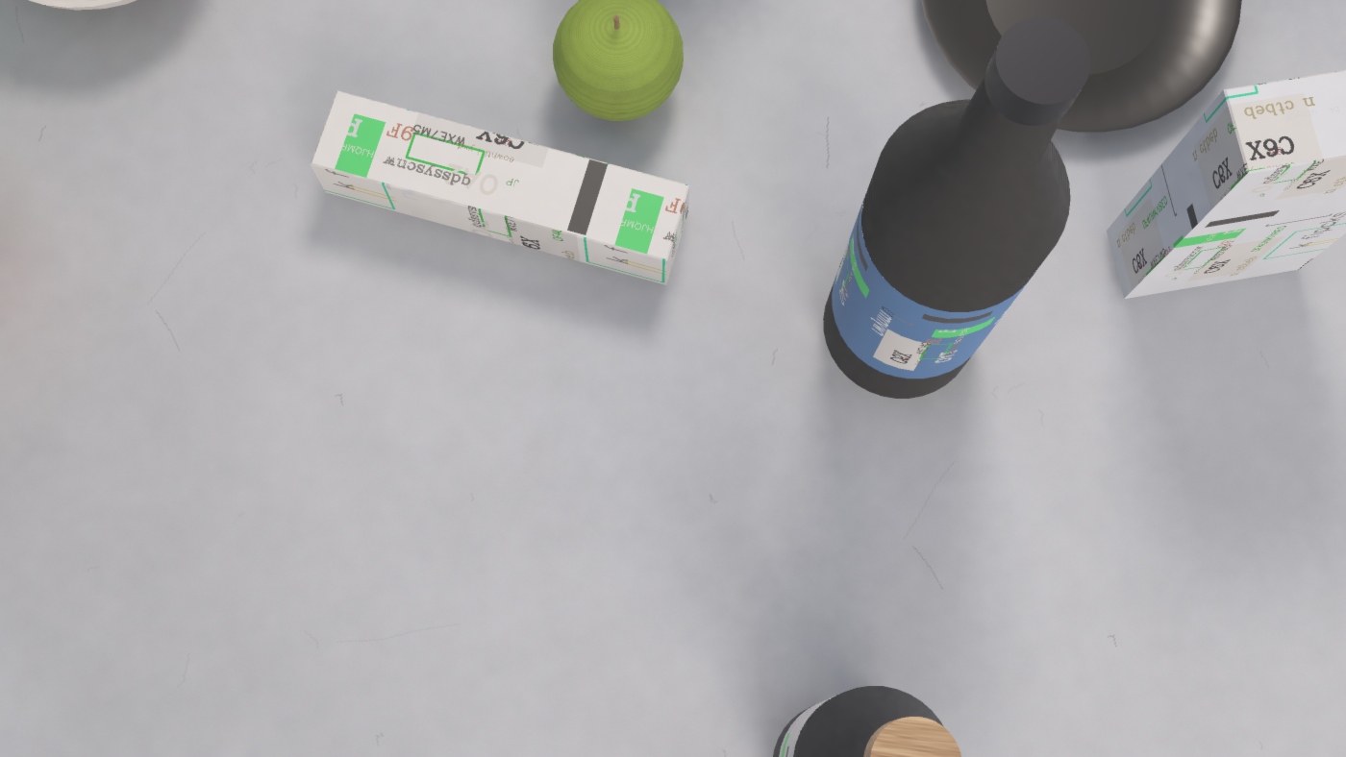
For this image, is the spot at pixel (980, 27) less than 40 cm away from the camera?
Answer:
No.
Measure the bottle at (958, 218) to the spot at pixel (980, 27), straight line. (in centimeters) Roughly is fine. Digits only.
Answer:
28
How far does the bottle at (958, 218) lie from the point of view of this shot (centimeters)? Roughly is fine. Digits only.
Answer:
58
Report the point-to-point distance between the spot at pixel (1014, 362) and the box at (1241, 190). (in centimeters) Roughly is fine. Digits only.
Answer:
17
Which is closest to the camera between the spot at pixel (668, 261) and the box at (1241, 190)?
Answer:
box at (1241, 190)
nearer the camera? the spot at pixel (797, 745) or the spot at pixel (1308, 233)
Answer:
spot at pixel (797, 745)
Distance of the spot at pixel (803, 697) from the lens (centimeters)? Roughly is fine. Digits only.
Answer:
75
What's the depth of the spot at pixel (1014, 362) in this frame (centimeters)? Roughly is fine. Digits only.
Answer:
79
